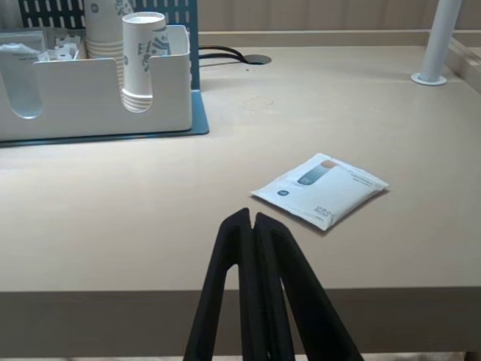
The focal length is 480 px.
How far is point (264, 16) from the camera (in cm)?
93.7
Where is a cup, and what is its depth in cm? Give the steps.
Pixel: (143, 24)
Opposite edges: (146, 12), (146, 96)
Size in the image = 96 − 12 = 84 px
Actual size ≈ 9.9 cm
Distance = focal length × actual size / size in the image = 480 × 9.9 / 84 = 56.6 cm
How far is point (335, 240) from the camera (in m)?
0.469
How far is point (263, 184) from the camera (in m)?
0.550
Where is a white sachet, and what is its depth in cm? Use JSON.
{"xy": [326, 186], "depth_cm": 53.4}
